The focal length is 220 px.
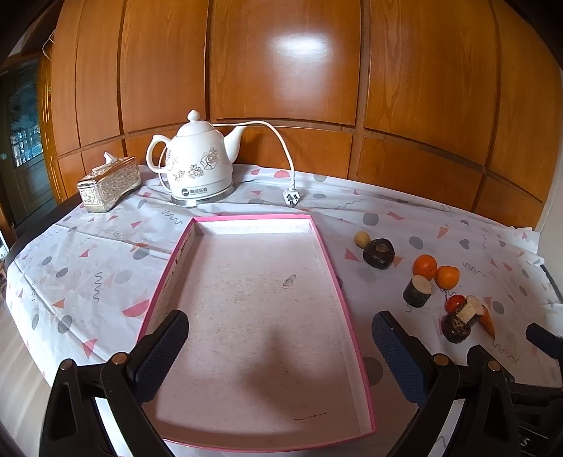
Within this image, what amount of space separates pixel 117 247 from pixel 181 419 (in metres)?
0.312

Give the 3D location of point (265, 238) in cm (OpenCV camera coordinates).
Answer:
(-2.4, 1.5, 33.0)

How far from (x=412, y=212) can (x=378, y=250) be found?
227 mm

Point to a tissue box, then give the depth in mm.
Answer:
(109,183), 428 mm

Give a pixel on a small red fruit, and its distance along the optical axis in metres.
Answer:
(455, 303), 0.209 metres

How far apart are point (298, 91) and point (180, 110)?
334 millimetres

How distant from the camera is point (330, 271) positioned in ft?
0.769

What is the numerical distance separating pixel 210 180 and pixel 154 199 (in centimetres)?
16.2

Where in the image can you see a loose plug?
[292,197]

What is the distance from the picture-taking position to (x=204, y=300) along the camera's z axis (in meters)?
0.225

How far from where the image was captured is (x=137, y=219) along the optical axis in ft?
1.290

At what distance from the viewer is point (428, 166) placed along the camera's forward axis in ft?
1.481

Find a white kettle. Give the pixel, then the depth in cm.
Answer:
(197, 160), 39.5 cm

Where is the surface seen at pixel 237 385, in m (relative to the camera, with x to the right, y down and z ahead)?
(-0.037, 0.130, 0.147)

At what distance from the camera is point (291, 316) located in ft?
0.700

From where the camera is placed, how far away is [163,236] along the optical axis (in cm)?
33.4

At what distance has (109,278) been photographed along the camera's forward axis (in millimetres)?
245

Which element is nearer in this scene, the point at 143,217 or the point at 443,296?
the point at 443,296

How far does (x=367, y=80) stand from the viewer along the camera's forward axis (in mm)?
393

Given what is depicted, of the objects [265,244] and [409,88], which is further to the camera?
[409,88]

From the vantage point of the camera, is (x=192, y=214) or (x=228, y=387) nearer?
(x=228, y=387)
